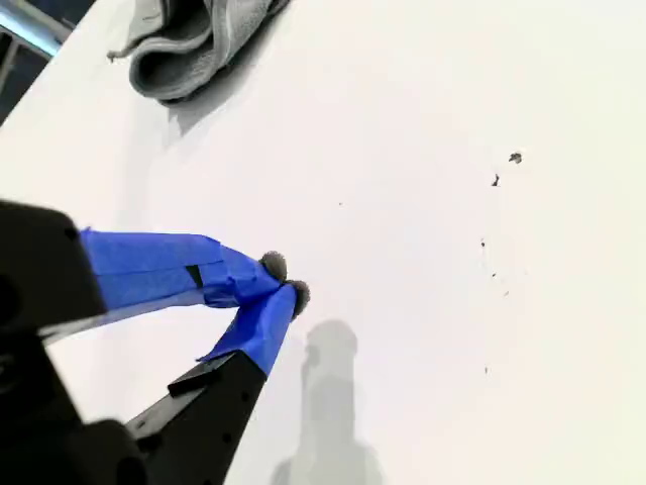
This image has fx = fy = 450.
**Question:** Is point (x=573, y=223) less than 300 millimeters from the camera? Write 1 for yes and 0 for no.
**Answer:** 1

**Question:** Assess if point (x=270, y=19) is at a larger distance from the camera than point (x=408, y=149). Write 1 for yes and 0 for no.
**Answer:** 1

**Question:** Do you think point (x=436, y=458) or the towel @ (x=187, y=41) is closer to the camera? Reply in plain English.
**Answer:** The nearer one is point (x=436, y=458).

